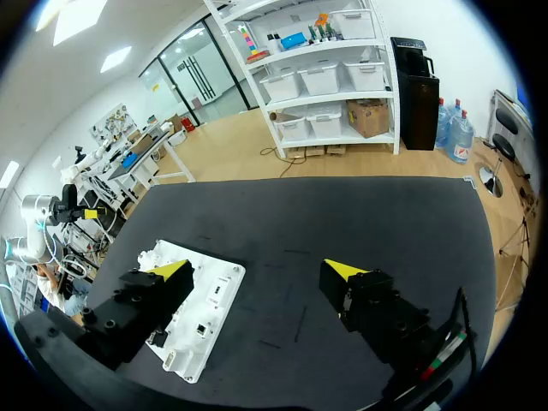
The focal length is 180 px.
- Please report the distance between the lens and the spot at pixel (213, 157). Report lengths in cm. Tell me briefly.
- Looking through the camera, the spot at pixel (213, 157) is about 227.7 centimetres away.
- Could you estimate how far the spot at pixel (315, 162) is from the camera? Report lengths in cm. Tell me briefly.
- From the viewpoint of this photo, the spot at pixel (315, 162) is 150.9 centimetres away.
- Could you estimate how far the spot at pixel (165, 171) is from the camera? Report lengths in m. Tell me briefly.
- The spot at pixel (165, 171) has a depth from the camera of 2.634 metres.
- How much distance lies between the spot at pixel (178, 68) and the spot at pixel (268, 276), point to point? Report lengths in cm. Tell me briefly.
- The distance from the spot at pixel (178, 68) to the spot at pixel (268, 276) is 386.4 centimetres.
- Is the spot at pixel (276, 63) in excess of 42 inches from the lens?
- Yes.
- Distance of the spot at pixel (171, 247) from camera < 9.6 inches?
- No.
